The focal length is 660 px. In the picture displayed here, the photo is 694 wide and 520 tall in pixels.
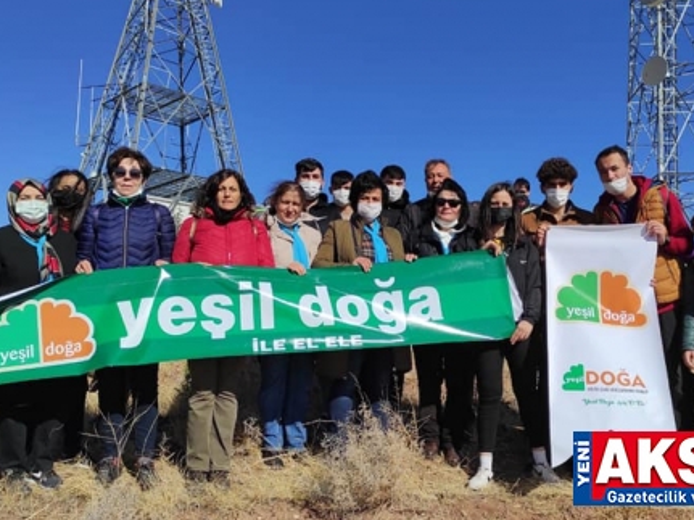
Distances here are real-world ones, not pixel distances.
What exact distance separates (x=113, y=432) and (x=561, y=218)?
3563 mm

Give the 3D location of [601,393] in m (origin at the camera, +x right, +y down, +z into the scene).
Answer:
(1.78, 0.94, 4.51)

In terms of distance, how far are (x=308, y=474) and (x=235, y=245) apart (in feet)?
5.51

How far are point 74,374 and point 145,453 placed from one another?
0.72m

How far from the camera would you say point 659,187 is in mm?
4803

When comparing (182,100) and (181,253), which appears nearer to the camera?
(181,253)

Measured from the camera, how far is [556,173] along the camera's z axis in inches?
192

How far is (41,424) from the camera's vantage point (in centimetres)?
476

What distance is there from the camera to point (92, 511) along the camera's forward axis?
3836 millimetres

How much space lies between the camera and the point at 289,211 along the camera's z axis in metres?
5.09

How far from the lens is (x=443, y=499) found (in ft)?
14.3

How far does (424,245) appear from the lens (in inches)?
203

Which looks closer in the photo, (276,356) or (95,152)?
(276,356)

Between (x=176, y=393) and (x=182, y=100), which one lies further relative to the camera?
(x=182, y=100)

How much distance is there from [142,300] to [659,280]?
3676 millimetres

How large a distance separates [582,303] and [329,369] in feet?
6.28

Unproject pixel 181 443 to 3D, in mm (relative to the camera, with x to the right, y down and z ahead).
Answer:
(-1426, 1586, 5790)

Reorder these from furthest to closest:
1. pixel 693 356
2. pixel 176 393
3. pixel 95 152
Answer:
pixel 95 152 > pixel 176 393 > pixel 693 356

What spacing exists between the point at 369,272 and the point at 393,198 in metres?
1.52

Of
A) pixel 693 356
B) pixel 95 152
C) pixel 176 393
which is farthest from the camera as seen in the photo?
pixel 95 152

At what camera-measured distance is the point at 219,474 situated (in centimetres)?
448

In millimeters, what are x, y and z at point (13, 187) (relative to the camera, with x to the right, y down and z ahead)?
(-2263, -493, 4637)

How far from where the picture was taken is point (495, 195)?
4.82 m
